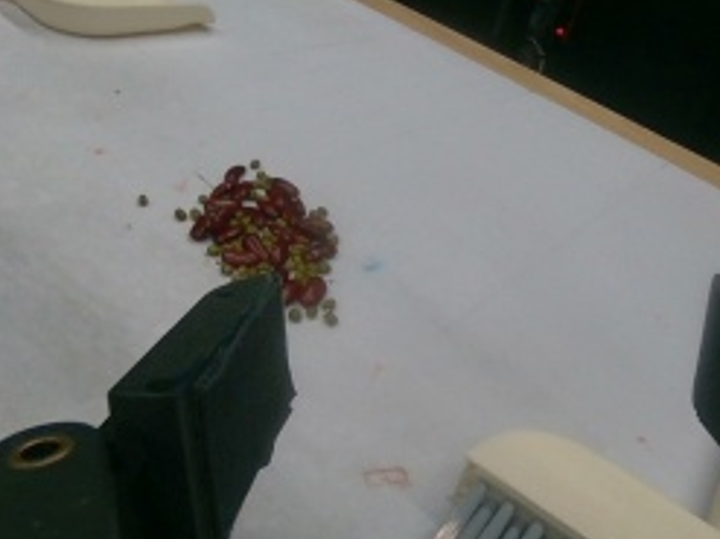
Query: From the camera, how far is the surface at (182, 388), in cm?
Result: Seen from the camera, the surface at (182, 388) lies at a depth of 6.9 cm.
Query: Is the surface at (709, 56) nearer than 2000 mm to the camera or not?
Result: yep
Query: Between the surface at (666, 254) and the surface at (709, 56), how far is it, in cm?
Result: A string stretched from the surface at (709, 56) to the surface at (666, 254) would measure 150.0 cm.
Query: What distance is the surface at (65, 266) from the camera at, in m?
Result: The depth of the surface at (65, 266) is 0.246 m.
